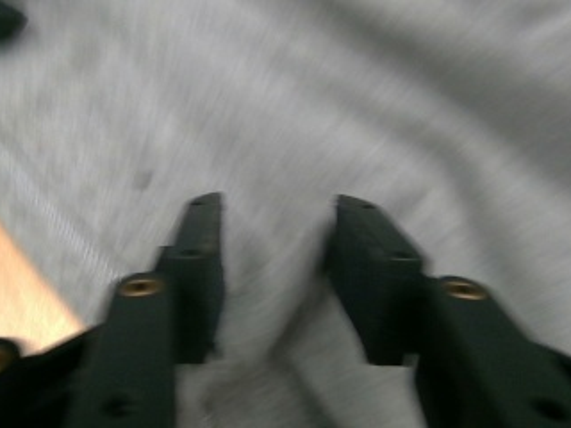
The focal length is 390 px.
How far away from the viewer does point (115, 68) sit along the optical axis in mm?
153

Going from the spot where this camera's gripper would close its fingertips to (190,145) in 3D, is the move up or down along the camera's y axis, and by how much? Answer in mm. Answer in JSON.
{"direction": "up", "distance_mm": 31}

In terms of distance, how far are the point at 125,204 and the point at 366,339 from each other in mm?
81

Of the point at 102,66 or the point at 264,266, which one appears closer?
the point at 264,266

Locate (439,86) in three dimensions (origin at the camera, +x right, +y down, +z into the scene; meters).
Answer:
(0.060, -0.050, 0.159)

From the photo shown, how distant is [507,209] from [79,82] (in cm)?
16.0

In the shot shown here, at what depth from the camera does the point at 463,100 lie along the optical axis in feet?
0.515

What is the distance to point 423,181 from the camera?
12.6cm

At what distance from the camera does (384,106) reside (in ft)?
0.514

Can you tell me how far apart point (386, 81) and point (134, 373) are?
14.8 centimetres

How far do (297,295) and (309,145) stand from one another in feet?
0.206

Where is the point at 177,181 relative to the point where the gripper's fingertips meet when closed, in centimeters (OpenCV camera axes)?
(-3.3, -1.7, 1.1)

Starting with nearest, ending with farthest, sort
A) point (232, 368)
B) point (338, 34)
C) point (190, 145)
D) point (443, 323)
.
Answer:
point (443, 323), point (232, 368), point (190, 145), point (338, 34)

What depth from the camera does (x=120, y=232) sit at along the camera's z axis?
113 mm

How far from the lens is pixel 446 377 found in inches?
2.42

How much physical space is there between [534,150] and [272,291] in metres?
0.115

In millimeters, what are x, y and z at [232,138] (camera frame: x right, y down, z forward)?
(-19, -28, 140)

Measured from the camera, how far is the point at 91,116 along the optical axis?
14.2cm

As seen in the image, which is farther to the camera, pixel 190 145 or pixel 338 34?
pixel 338 34

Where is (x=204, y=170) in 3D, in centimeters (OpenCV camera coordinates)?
(-2.8, -1.5, 12.8)

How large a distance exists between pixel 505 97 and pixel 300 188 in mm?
93

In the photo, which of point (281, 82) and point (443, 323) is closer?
point (443, 323)

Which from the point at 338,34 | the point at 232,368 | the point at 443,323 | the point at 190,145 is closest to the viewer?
the point at 443,323

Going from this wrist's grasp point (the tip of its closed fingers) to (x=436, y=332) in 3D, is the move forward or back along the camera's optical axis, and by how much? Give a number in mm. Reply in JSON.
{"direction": "back", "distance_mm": 46}

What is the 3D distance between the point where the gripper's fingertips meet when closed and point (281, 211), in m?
0.008

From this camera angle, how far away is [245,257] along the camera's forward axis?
0.106m

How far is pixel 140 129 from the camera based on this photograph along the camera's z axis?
0.465ft
